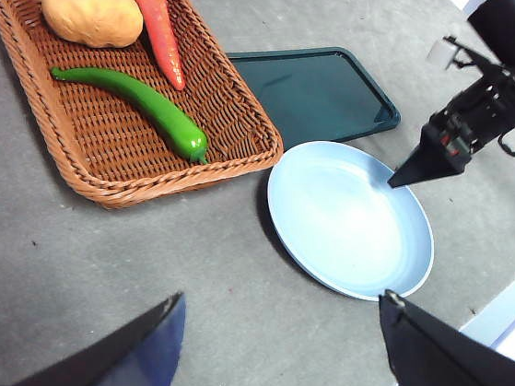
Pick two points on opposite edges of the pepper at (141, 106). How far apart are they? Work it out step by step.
Physical size ≈ 14.1 cm
Endpoints: (80, 68), (206, 147)
Size in pixels = √((206 - 80)² + (147 - 68)²) = 149 px
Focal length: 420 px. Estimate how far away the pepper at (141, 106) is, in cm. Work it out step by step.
Depth = focal length · physical size / size in pixels = 420 · 14.1 / 149 = 39.7 cm
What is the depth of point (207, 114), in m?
0.44
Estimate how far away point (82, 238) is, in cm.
34.0
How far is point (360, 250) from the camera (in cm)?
45.0
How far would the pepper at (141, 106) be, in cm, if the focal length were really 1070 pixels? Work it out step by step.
Depth = focal length · physical size / size in pixels = 1070 · 14.1 / 149 = 101.3 cm
